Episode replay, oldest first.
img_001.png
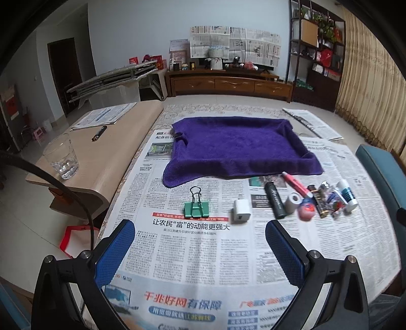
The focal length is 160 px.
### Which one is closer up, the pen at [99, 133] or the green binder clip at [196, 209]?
It looks like the green binder clip is nearer.

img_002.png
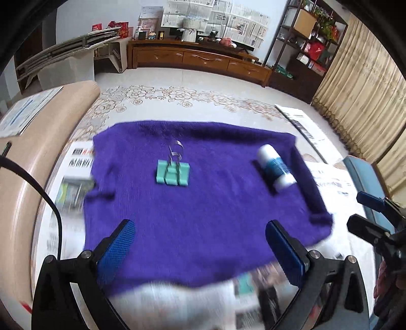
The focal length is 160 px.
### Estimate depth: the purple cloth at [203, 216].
Around 18.7 cm.

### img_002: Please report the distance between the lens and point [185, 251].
It's about 15.9 cm away.

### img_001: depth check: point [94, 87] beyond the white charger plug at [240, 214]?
Yep.

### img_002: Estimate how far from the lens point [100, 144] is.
Depth: 18.4 cm.

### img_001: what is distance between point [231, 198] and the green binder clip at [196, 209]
My estimate is 7.2 cm.

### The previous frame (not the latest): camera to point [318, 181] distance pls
That's 30.3 cm.

